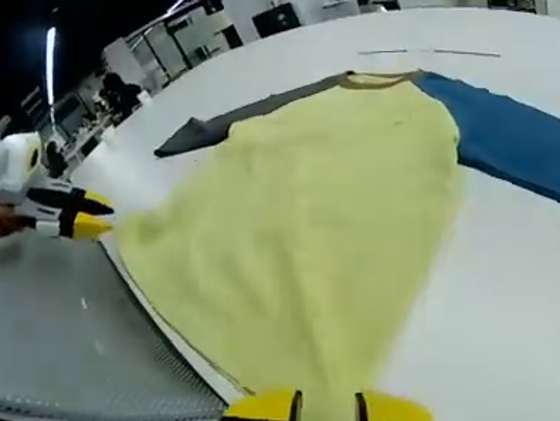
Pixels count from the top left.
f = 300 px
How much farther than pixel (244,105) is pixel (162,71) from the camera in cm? By about 455.4 centimetres.
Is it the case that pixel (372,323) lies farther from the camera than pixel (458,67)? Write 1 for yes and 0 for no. 0
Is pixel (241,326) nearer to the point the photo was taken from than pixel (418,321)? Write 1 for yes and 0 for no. 0
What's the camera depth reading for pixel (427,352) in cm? It's 13.1 centimetres away.
